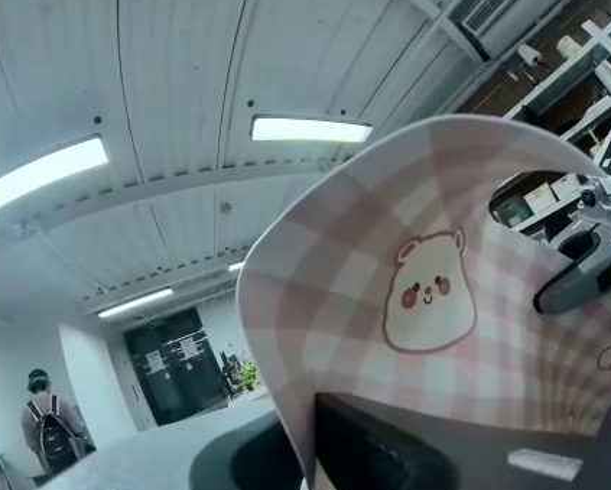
Question: What depth does the camera see the spot at column 224, row 312 at? Answer in a sentence.
Answer: The distance from the camera to the spot at column 224, row 312 comes out to 4.38 m.

Question: Would the spot at column 211, row 299 be farther from the viewpoint than the spot at column 451, row 109?
Answer: Yes.

Question: Need depth of the spot at column 187, row 292 from the camera. Answer in a sentence.
Answer: Along the camera's viewing axis, the spot at column 187, row 292 is 3.80 m out.

Question: For the log: distance between the spot at column 211, row 299 and the spot at column 132, row 357? Answer in a sentence.
Answer: The vector from the spot at column 211, row 299 to the spot at column 132, row 357 has a length of 2.13 m.

Question: Ranking the spot at column 132, row 357 and the spot at column 114, row 375 by distance from the camera, which comes out farther? Answer in a sentence.
Answer: Of the spot at column 132, row 357 and the spot at column 114, row 375, the one with the larger depth is the spot at column 132, row 357.

Question: Quick one: depth of the spot at column 213, row 281? Answer in a sentence.
Answer: Judging by eye, the spot at column 213, row 281 is 4.08 m from the camera.

